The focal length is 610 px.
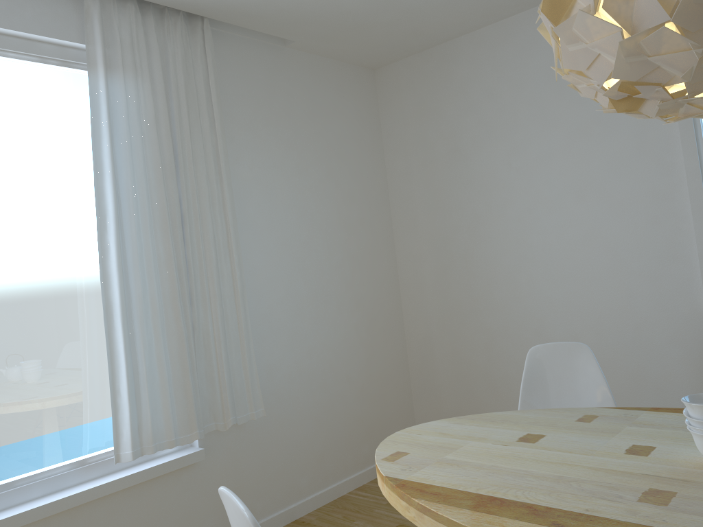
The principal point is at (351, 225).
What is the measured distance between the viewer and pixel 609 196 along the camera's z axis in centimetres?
327

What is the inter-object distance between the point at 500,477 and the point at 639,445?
0.45 m

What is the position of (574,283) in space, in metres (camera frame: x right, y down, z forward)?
(1.25, 0.32, 3.41)

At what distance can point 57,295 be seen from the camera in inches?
103

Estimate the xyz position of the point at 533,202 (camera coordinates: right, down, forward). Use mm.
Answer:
(1064, -131, 3561)

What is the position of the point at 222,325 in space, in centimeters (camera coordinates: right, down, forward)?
(-64, 49, 299)

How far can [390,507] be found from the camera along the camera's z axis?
3.32m

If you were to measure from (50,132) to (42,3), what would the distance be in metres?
0.56

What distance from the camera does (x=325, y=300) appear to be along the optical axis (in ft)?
12.1

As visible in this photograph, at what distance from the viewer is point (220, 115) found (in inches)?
125

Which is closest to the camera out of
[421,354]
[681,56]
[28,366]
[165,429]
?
[681,56]

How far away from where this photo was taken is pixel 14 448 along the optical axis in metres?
2.43

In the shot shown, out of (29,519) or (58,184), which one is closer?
(29,519)

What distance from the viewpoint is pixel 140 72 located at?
287 cm

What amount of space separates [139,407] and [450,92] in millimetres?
2602

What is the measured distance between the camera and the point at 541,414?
217 cm

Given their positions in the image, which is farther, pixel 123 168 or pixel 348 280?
pixel 348 280

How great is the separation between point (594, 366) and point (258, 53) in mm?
2444

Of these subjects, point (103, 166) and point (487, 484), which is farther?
point (103, 166)

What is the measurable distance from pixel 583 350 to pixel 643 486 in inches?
46.8

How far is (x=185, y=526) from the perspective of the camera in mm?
2823

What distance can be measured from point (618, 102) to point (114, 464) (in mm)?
2365

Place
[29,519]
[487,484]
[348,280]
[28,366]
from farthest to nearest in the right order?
[348,280] > [28,366] > [29,519] > [487,484]
